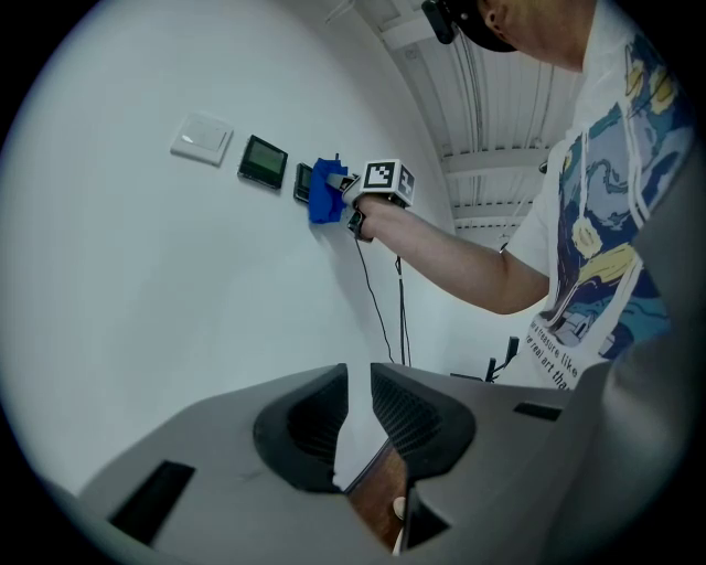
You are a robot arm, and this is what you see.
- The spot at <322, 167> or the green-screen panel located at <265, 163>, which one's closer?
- The green-screen panel located at <265, 163>
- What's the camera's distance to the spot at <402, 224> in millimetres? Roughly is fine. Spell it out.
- Two hundred seventy-one millimetres
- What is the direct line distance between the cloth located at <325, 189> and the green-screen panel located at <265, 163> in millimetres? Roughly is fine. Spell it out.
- One hundred thirty-eight millimetres
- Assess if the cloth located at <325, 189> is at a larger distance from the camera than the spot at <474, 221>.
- No
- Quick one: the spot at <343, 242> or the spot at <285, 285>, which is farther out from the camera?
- The spot at <343, 242>
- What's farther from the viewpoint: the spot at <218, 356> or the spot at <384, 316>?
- The spot at <384, 316>
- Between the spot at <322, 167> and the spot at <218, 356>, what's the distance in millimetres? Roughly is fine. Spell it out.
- Four hundred twenty-seven millimetres
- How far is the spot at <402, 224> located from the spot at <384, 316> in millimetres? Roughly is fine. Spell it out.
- Three hundred eighty-two millimetres
